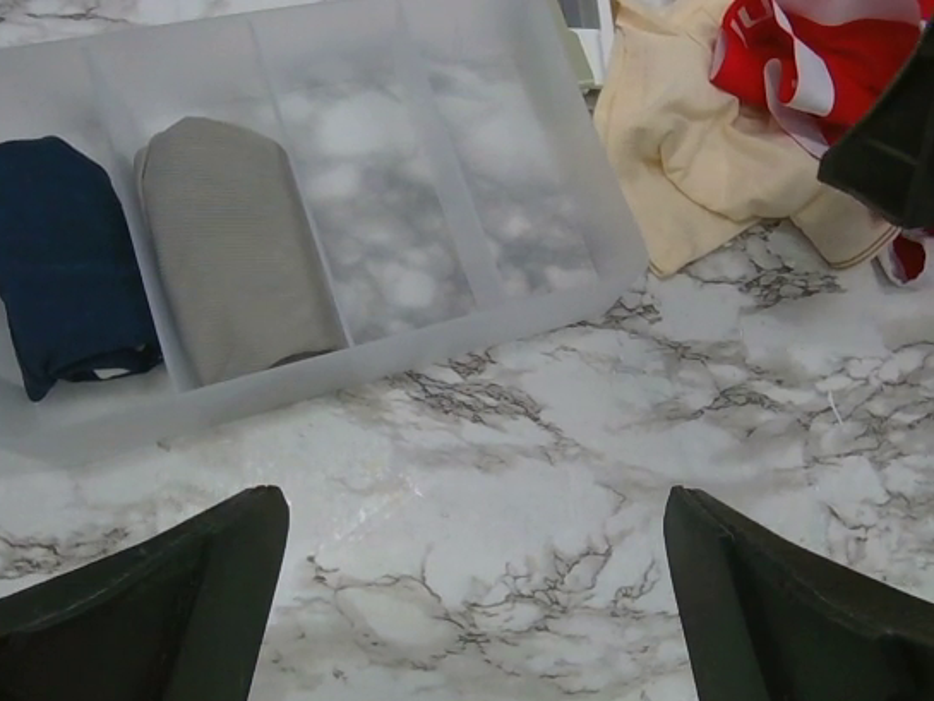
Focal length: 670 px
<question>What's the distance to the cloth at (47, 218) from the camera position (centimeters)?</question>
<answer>Approximately 28.6 centimeters.</answer>
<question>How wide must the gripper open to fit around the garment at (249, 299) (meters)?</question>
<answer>Approximately 0.066 meters.</answer>
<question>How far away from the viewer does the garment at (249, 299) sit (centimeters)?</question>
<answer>Approximately 29.2 centimeters.</answer>
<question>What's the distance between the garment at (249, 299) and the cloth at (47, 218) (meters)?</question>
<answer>Approximately 0.093 meters.</answer>
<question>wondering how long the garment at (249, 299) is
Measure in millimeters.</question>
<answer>Approximately 119 millimeters.</answer>
